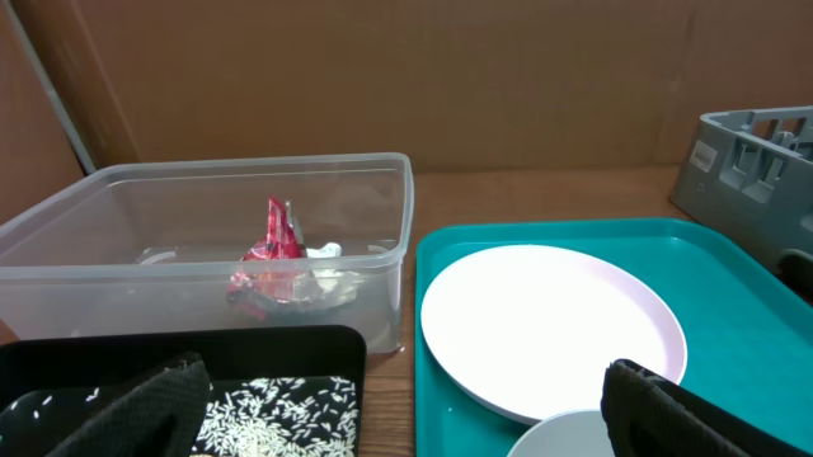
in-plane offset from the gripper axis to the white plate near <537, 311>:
right 107 mm; down 138 mm
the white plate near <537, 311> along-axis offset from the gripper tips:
205 mm
